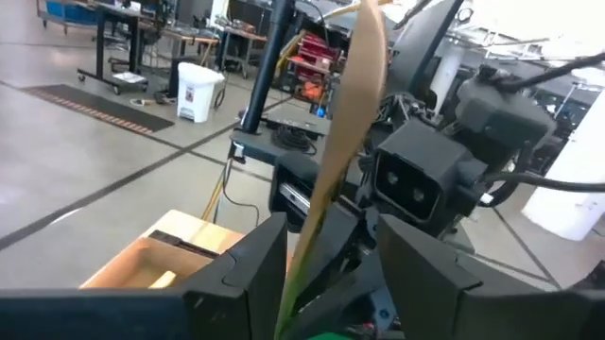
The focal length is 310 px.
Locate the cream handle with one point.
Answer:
(345, 123)

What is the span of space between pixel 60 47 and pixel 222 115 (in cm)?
286.7

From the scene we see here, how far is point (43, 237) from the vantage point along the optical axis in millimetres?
1612

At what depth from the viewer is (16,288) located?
1.339m

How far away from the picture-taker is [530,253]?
117.75 inches

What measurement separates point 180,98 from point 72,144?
134.7 cm

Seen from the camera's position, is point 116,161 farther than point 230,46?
No

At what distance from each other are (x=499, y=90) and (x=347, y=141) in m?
0.170

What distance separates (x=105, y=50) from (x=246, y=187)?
11.019ft

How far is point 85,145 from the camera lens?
8.356ft

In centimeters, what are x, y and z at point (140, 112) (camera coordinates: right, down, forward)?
(-189.0, -69.3, 349.3)

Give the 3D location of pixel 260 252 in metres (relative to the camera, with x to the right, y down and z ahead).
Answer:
(-0.011, 0.019, 0.074)

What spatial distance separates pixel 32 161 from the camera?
2.164 meters

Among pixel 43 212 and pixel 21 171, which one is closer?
pixel 43 212

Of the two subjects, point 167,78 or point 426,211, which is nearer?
point 426,211

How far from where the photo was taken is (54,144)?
242.3cm

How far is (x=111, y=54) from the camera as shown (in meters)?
4.309

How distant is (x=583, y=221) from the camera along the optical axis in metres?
3.406
